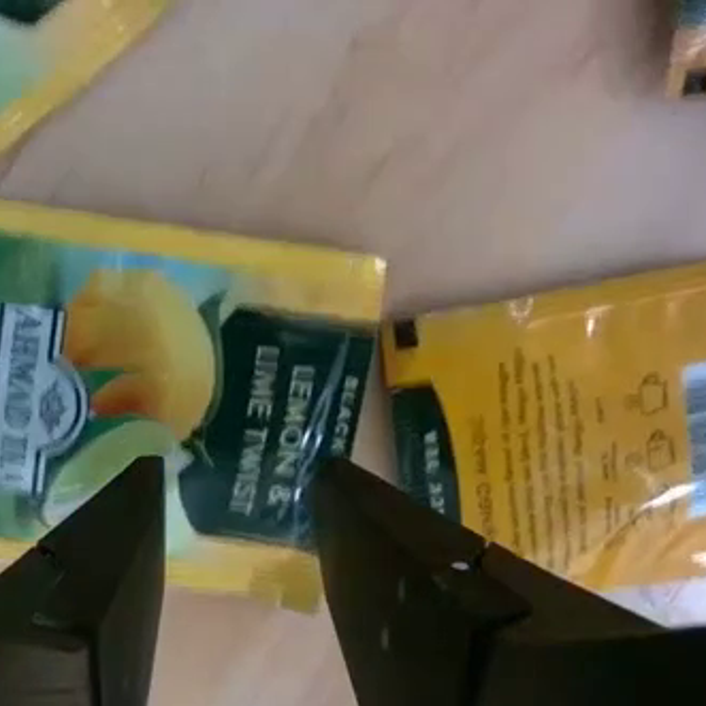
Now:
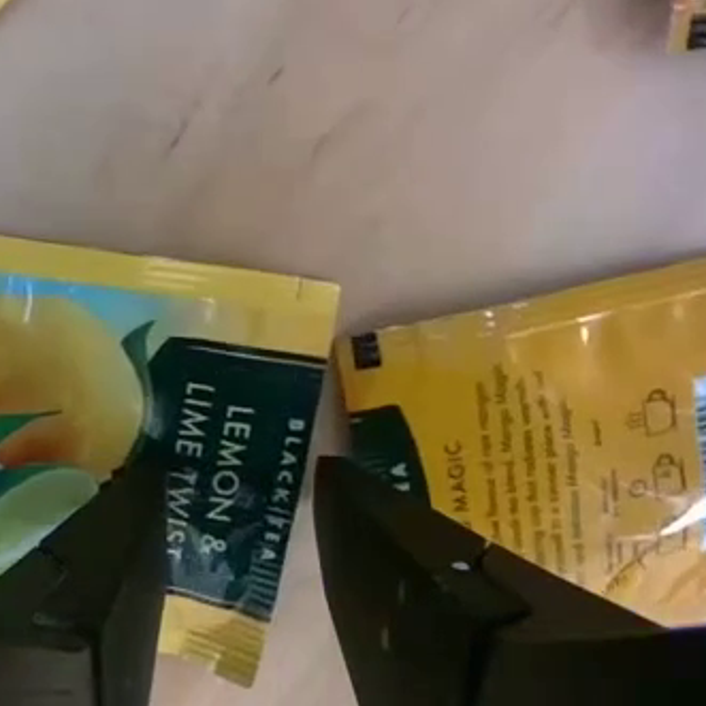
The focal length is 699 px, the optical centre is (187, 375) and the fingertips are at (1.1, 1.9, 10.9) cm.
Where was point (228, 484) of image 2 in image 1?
[293, 438]
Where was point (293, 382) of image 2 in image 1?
[348, 345]
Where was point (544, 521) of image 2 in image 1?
[553, 487]
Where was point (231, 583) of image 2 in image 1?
[295, 527]
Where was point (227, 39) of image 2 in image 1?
[304, 82]
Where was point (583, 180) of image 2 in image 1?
[593, 197]
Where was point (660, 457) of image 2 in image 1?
[653, 433]
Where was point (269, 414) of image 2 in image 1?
[328, 374]
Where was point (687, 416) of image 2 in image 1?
[677, 398]
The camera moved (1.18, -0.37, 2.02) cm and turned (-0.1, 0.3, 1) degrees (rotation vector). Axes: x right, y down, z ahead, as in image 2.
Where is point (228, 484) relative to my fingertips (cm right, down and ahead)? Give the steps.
In image 1: (293, 438)
Lens distortion: small
Corrected for the turn = (293, 438) rotated by (0.1, -0.3, -1) degrees = (290, 435)
Parallax in x = 290 - 228 = 62 px
Pixels from centre = 290 - 187 = 103 px
Depth = (focal length × move right - pixels from centre × move ahead) / parallax = (699 × 1.18 - 103 × 2.02) / 62 = (824.82 - 208.06) / 62 = 616.76 / 62 = 9.9 cm
Right of the camera = (x - centre x) × depth / focal length = (228 - 187) × 9.9 / 699 = 0.6 cm
Down from the camera = (y - centre y) × depth / focal length = (484 - 375) × 9.9 / 699 = 1.5 cm
From the fingertips = (right, down, depth) - fingertips = (0.6, 1.5, 9.9) - (1.1, 1.9, 10.9) = (-0.5, -0.4, -1.0) cm
Between the fingers? yes
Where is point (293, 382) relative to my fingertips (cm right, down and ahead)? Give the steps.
In image 1: (348, 345)
Lens distortion: small
Corrected for the turn = (348, 345) rotated by (0.1, -0.3, -1) degrees = (344, 341)
Parallax in x = 344 - 293 = 51 px
Pixels from centre = 344 - 187 = 157 px
Depth = (focal length × move right - pixels from centre × move ahead) / parallax = (699 × 1.18 - 157 × 2.02) / 51 = (824.82 - 317.14) / 51 = 507.68 / 51 = 10.0 cm
Right of the camera = (x - centre x) × depth / focal length = (293 - 187) × 10.0 / 699 = 1.5 cm
Down from the camera = (y - centre y) × depth / focal length = (382 - 375) × 10.0 / 699 = 0.1 cm
From the fingertips = (right, down, depth) - fingertips = (1.5, 0.1, 10.0) - (1.1, 1.9, 10.9) = (0.4, -1.8, -0.9) cm
Between the fingers? no
